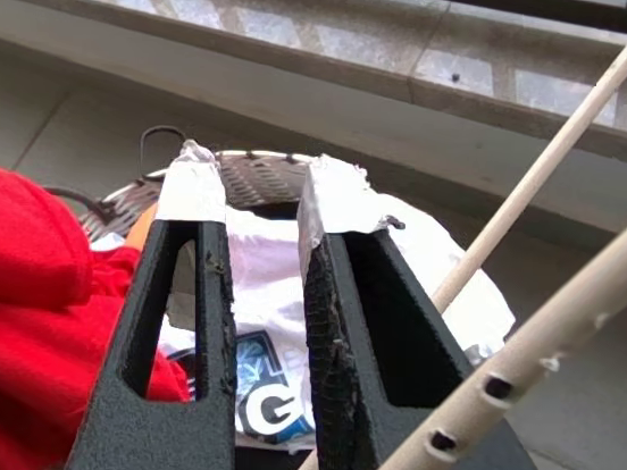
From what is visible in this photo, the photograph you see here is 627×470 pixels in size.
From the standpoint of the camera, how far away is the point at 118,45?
41.57 inches

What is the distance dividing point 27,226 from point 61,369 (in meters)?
0.091

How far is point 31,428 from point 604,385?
0.606 m

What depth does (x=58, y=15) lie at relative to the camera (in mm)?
1067

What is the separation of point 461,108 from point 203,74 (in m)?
0.400

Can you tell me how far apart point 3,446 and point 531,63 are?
1.820ft

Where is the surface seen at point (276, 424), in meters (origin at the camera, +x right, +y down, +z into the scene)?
(-0.029, 0.142, 0.564)

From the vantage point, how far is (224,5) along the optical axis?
853mm

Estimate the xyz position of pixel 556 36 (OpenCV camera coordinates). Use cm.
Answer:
(22.1, -18.4, 71.5)

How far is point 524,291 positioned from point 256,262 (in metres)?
0.409

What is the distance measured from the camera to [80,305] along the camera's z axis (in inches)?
18.91

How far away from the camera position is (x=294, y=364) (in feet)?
1.983

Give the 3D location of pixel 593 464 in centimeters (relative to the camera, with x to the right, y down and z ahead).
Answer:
(27.5, 22.9, 79.5)

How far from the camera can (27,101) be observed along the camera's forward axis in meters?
1.289

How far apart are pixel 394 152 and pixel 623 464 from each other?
1.363 feet

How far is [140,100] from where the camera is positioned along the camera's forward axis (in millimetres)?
1199

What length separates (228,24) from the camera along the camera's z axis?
0.838m

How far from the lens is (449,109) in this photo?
765 millimetres
